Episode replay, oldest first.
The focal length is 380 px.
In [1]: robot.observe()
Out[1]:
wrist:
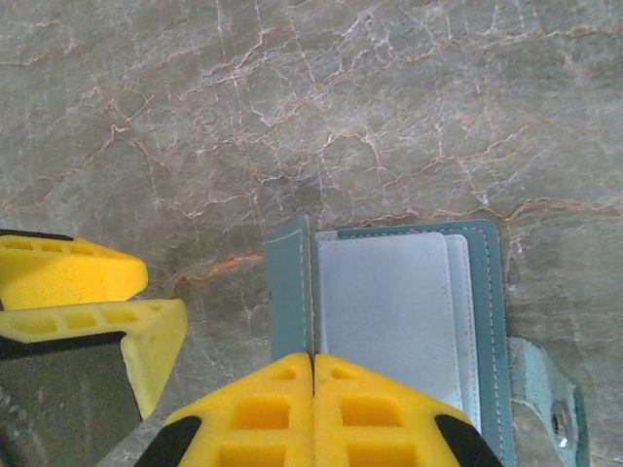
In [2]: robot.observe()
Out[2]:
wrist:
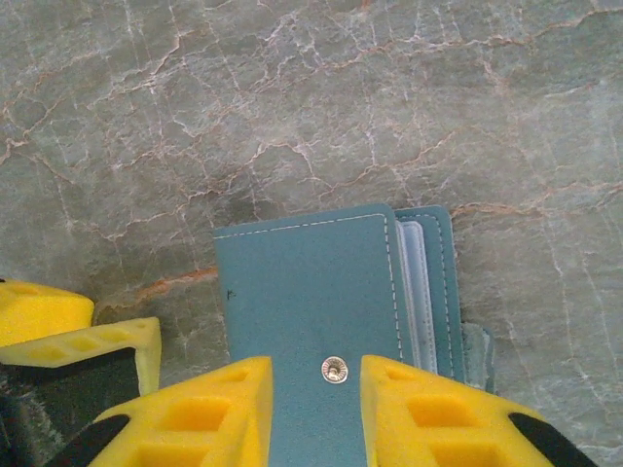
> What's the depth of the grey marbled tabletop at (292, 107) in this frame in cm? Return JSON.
{"result_cm": 14.3}
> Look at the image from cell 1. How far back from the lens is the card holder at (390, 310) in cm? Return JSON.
{"result_cm": 14.0}
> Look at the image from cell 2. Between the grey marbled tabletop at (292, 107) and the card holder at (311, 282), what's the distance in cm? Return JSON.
{"result_cm": 6.6}
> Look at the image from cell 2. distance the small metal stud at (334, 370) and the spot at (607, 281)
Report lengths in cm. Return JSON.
{"result_cm": 9.0}
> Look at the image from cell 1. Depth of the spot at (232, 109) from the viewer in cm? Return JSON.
{"result_cm": 17.8}
